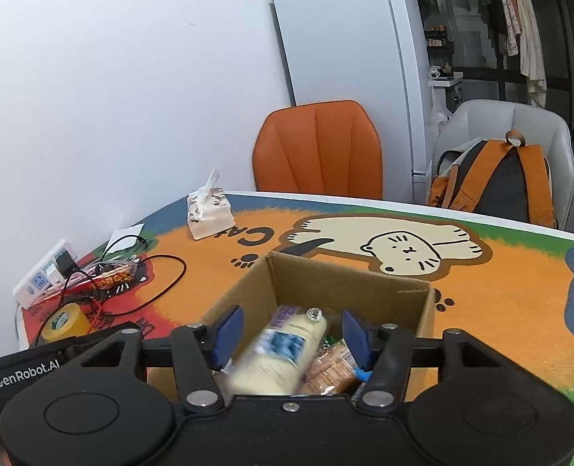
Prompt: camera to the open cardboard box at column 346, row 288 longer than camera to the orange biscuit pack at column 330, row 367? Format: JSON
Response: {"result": true}

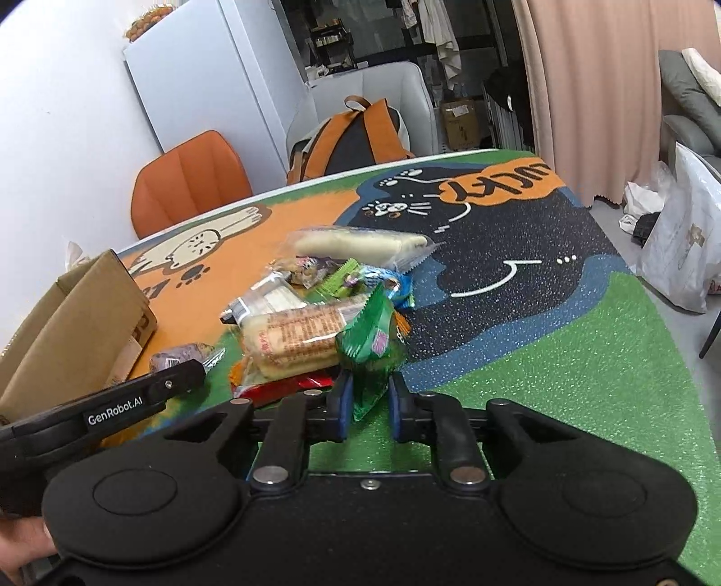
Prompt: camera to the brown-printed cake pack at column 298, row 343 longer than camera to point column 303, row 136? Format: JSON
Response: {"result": false}

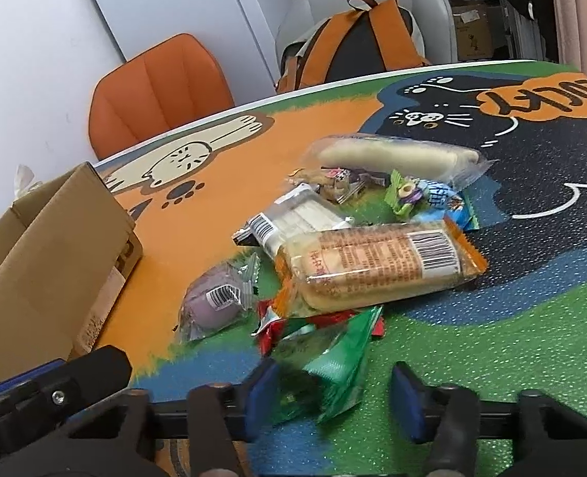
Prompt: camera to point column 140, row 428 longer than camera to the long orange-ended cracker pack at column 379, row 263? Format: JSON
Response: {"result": false}

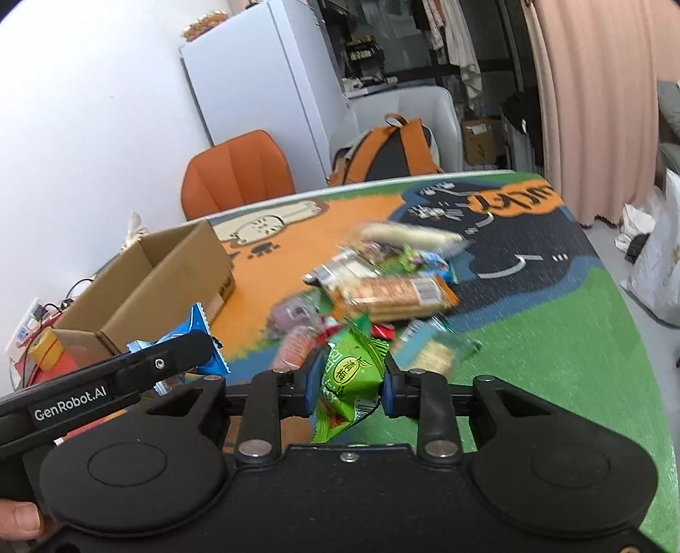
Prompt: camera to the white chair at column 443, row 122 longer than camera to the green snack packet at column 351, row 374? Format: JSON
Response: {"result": true}

